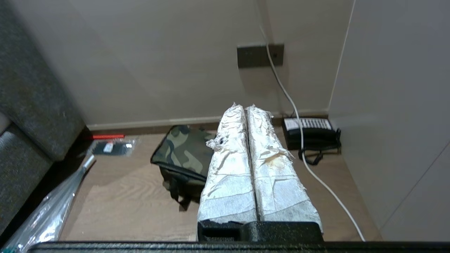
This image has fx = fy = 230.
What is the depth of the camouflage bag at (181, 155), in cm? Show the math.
Actual span ≈ 26.1 cm
Edges: (170, 195), (190, 128)
Apparent span = √((190 - 170)² + (195 - 128)²) = 70 px
Depth = focal length · actual span / apparent span = 230 · 26.1 / 70 = 85.8 cm
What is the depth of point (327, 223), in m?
0.730
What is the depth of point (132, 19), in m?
0.780
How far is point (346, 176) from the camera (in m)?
0.848
